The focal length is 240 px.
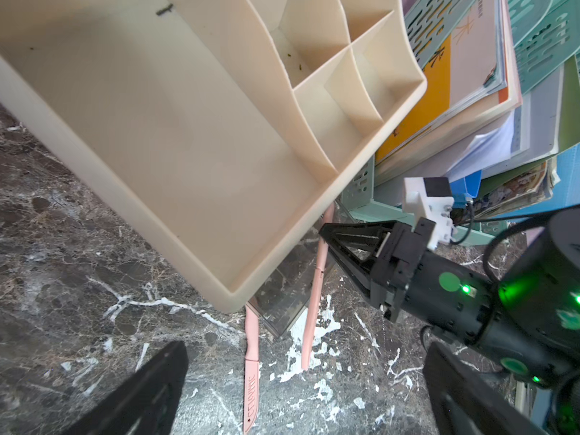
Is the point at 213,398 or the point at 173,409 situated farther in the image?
the point at 213,398

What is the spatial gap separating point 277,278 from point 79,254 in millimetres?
246

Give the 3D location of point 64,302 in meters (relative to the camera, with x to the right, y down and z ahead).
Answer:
(-0.256, 0.091, 0.294)

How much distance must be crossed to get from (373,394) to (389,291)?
32.3cm

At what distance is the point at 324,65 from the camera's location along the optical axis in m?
0.136

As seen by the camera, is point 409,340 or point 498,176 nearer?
point 498,176

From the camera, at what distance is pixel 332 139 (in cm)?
17.2

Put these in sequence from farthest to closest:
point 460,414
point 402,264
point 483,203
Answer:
point 483,203
point 402,264
point 460,414

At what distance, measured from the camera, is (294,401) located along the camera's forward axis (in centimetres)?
35.8

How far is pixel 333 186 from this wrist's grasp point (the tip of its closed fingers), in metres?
0.082

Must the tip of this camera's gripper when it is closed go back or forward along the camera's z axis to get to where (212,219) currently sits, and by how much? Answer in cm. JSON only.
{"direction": "forward", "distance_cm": 4.2}

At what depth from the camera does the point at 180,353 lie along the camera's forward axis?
0.093 m

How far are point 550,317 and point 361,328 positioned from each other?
310mm

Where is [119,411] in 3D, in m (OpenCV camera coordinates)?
(-0.044, 0.047, 0.065)

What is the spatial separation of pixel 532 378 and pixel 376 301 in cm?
10.4

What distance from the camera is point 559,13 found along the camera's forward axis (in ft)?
0.954

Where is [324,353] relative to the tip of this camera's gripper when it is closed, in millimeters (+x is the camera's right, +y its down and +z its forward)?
(50, 152, 288)

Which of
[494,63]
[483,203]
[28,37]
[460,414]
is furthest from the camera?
[483,203]

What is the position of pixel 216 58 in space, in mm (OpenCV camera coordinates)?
(-44, -91, 151)

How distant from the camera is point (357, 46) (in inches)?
6.10

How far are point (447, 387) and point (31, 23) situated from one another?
0.217 m

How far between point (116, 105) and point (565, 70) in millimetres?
460

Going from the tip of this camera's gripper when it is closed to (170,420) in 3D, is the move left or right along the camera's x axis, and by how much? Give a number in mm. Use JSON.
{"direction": "left", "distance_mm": 47}

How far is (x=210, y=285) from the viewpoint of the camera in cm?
10.7

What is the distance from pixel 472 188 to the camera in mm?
319

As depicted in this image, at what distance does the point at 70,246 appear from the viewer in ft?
0.995

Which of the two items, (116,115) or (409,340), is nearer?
(116,115)
